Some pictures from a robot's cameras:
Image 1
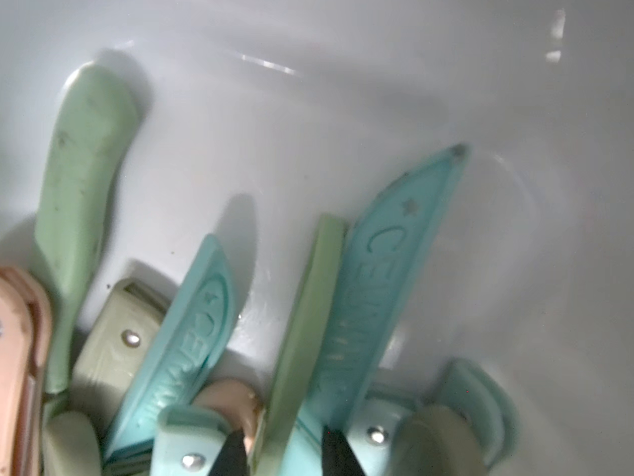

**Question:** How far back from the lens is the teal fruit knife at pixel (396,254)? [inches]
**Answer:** About 3.2 inches from the camera.

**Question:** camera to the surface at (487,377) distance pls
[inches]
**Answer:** I'd say 3.7 inches.

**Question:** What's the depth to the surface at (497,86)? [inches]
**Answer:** 3.2 inches from the camera.

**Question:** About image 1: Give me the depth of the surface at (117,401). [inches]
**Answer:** Roughly 3.7 inches from the viewpoint.

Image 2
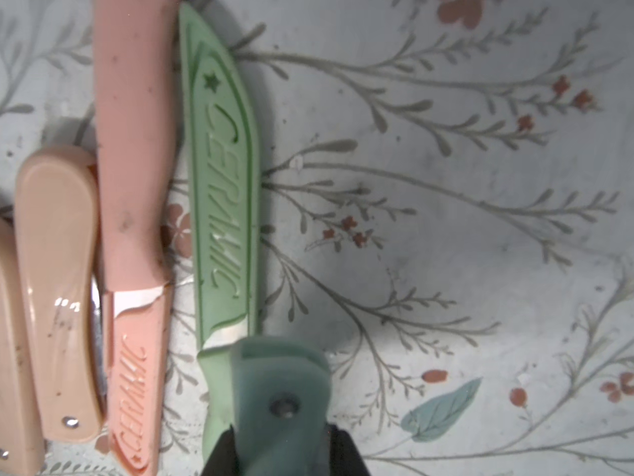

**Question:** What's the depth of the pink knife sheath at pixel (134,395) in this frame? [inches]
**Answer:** 4.3 inches.

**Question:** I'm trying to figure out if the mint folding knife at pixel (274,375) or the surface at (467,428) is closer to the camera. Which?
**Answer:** Closer: the mint folding knife at pixel (274,375)

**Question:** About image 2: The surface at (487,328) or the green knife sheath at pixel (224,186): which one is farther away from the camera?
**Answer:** The surface at (487,328).

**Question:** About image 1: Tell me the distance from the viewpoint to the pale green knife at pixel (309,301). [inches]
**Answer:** Its depth is about 3.3 inches.

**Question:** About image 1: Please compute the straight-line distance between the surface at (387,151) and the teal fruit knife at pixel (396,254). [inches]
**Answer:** Around 0.9 inches, point to point.

